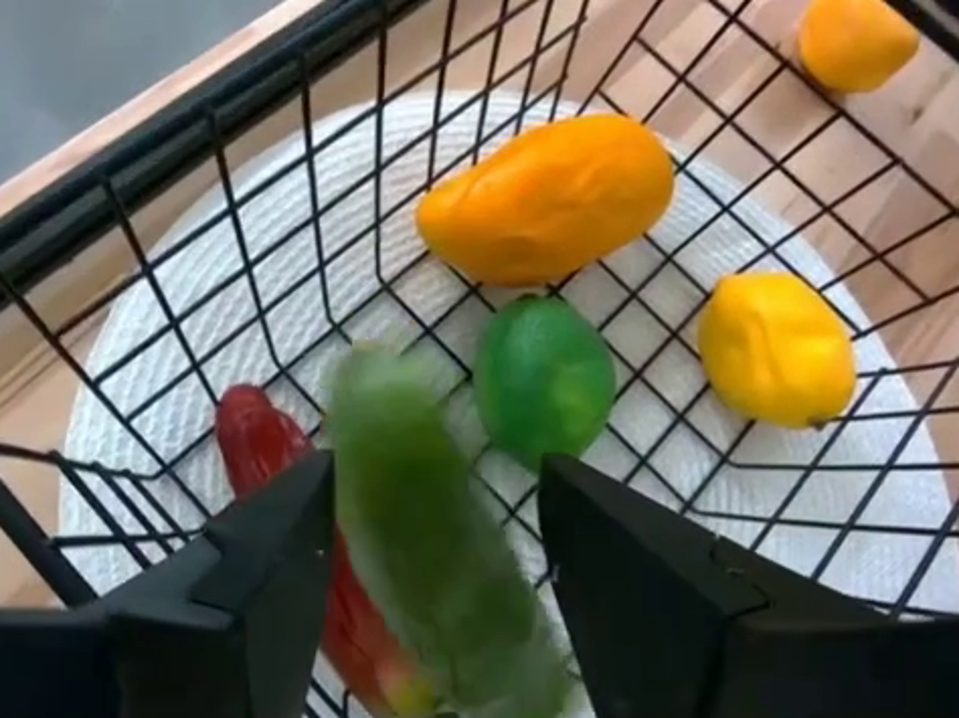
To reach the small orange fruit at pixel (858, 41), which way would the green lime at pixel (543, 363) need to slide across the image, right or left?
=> right
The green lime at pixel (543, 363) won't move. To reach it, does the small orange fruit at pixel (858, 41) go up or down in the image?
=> down
